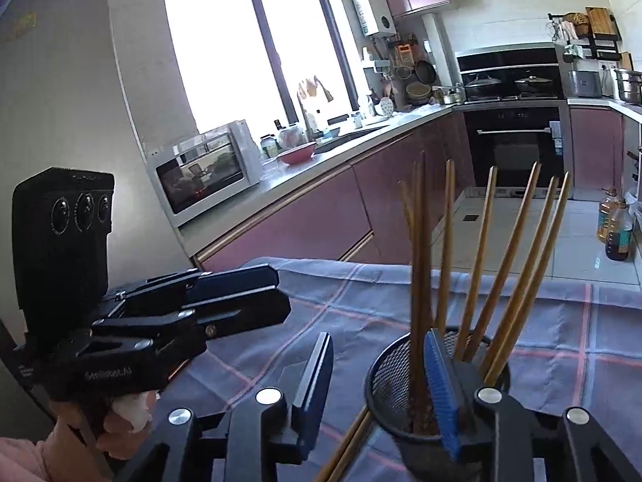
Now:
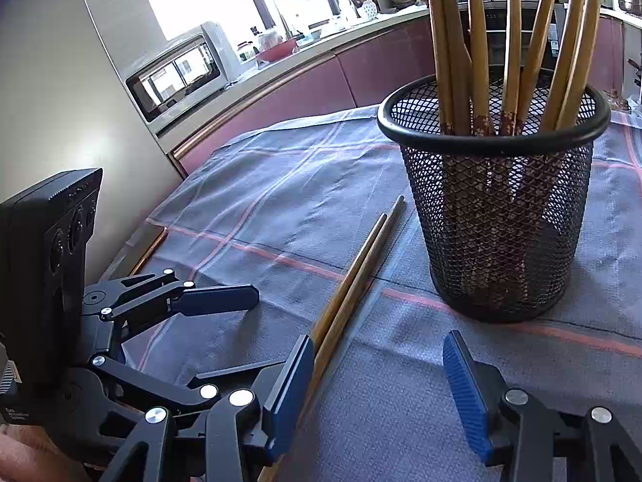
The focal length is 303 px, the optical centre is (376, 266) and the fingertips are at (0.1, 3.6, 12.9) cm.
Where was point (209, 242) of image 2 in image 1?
[237, 381]
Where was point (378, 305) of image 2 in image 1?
[364, 462]
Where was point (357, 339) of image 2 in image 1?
out of view
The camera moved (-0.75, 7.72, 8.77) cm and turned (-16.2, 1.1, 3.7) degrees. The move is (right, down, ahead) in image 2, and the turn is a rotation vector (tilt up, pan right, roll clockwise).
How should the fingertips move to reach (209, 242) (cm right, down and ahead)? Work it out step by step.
Match in image 1: (237, 381)
Lens distortion: too large to triangulate
Estimated depth ~ 26.3 cm
Right of the camera ~ -16.4 cm
Down from the camera ~ -2.3 cm
Offset = (right, down, depth) - fingertips = (-16.4, -2.3, 26.3) - (0.1, 3.6, 12.9) = (-16.5, -5.9, 13.4) cm
Would closing now pinch that exact spot? no
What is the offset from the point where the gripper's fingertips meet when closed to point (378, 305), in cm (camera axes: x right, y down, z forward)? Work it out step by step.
Match in image 1: (364, 462)
Lens distortion: too large to triangulate
Estimated depth ~ 16.2 cm
Right of the camera = (x - centre x) * depth / focal length = (378 - 376) * 16.2 / 303 = 0.1 cm
Down from the camera = (y - centre y) * depth / focal length = (305 - 266) * 16.2 / 303 = 2.1 cm
Offset = (right, down, depth) - fingertips = (0.1, 2.1, 16.2) - (0.1, 3.6, 12.9) = (0.0, -1.5, 3.3) cm
Would closing now pinch that exact spot? no
